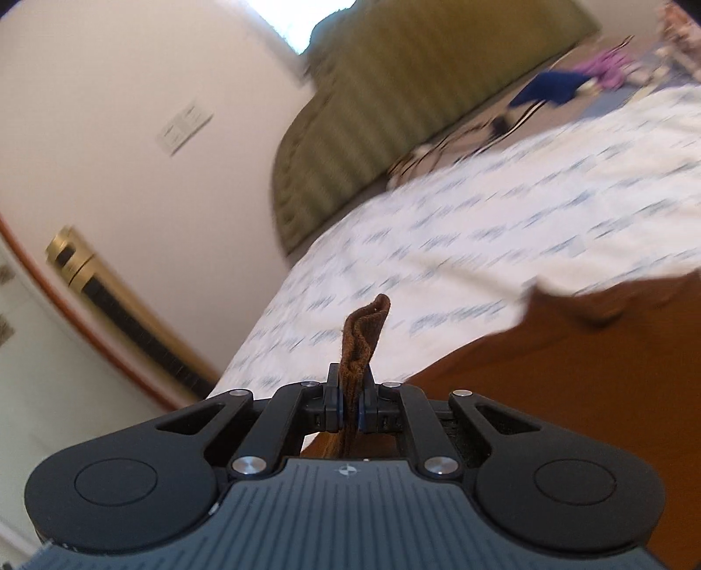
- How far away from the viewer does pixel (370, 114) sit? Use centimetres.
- Estimated at 89.9cm.
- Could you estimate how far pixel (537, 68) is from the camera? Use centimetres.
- That's 96.1cm.
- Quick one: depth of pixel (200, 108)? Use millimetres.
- Maybe 808mm.
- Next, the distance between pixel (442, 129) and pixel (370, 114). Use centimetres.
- Estimated: 26.0cm.
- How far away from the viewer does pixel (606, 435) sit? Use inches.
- I'd estimate 5.4in.
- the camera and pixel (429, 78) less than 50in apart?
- yes
